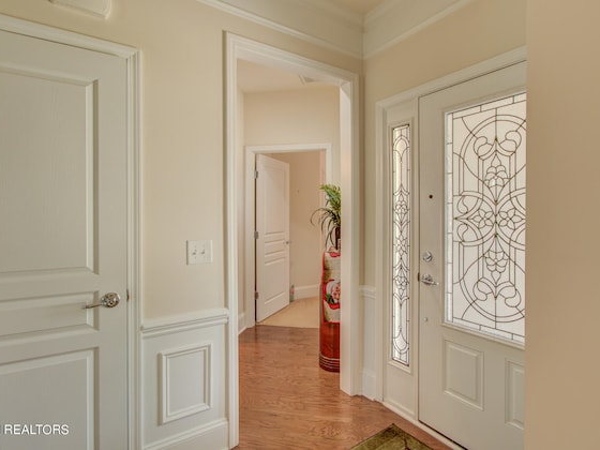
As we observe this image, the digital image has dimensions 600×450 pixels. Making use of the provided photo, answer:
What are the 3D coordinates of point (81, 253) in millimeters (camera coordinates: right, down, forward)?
(-999, 131, 1560)

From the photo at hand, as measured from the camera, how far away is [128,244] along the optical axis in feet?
5.43

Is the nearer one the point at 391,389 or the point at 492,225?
the point at 492,225

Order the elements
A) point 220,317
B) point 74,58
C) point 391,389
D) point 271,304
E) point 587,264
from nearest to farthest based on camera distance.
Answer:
point 587,264 < point 74,58 < point 220,317 < point 391,389 < point 271,304

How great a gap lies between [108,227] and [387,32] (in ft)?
7.17

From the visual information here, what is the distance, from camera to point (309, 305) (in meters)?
5.03

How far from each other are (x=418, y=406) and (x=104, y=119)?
2.45m

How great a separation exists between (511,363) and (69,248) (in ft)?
7.23

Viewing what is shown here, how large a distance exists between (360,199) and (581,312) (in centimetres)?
193

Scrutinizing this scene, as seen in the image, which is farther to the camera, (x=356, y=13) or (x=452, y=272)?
(x=356, y=13)

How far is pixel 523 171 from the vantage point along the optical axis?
1559 millimetres

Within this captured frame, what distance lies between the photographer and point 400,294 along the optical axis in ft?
7.53

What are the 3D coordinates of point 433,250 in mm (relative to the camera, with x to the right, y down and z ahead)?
(835, 157, 2003)

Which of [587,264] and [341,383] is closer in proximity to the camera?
[587,264]

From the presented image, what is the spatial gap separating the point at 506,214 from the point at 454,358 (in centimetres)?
89

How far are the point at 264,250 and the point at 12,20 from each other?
314 centimetres

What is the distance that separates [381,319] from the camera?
2.38m

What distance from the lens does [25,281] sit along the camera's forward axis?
1.44 meters

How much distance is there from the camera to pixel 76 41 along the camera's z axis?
1.53 meters

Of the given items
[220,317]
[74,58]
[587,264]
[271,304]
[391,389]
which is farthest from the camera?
[271,304]

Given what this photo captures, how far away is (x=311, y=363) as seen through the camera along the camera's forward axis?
3.05 m

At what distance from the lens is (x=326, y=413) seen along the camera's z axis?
228 cm

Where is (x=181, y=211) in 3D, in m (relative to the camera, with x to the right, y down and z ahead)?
(-0.64, -0.07, 1.81)
